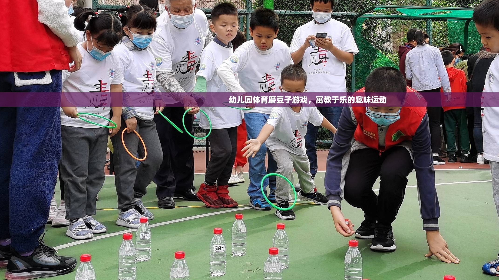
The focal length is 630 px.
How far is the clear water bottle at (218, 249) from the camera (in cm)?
388.1
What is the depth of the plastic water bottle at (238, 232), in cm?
440.2
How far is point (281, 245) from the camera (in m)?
4.227
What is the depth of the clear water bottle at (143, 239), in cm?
423.0
